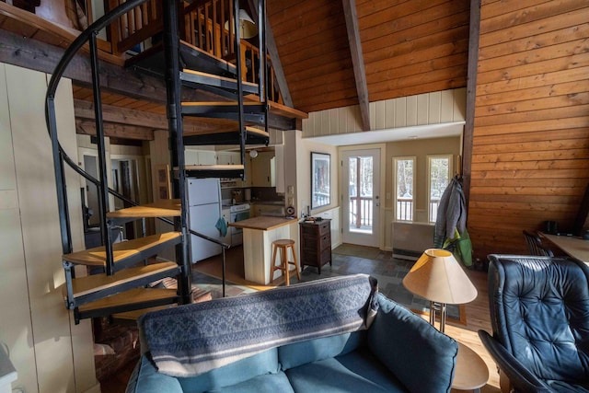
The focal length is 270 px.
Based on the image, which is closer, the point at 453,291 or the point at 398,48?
the point at 453,291

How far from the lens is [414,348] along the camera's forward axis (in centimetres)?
148

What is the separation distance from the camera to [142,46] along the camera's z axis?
281 cm

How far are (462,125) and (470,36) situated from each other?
3.47 ft

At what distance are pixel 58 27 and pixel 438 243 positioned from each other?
4270mm

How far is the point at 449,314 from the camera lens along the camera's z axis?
9.47 feet

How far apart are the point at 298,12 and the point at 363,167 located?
10.3 ft

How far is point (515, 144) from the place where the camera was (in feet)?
9.35

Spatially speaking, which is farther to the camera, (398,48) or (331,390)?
(398,48)

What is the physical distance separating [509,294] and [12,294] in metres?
3.03

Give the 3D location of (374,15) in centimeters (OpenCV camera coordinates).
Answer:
(79, -180, 266)

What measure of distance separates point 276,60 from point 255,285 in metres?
2.99

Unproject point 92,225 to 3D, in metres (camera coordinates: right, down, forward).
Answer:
(-2.90, 0.42, 3.85)

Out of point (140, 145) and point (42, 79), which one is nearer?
point (42, 79)

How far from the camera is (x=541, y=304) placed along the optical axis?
1.71 meters

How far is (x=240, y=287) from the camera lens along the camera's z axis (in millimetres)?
3623

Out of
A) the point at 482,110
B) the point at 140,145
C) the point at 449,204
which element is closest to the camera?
the point at 482,110

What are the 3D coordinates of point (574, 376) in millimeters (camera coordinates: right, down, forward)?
(1638, 1054, 1568)

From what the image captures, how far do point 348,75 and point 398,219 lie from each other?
295 centimetres

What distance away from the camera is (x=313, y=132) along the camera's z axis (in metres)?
4.08

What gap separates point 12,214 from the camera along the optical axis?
1.59 m

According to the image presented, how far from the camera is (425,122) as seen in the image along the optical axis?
3.21 metres

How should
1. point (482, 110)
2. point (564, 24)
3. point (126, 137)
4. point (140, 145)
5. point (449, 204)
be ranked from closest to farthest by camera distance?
1. point (564, 24)
2. point (482, 110)
3. point (449, 204)
4. point (126, 137)
5. point (140, 145)
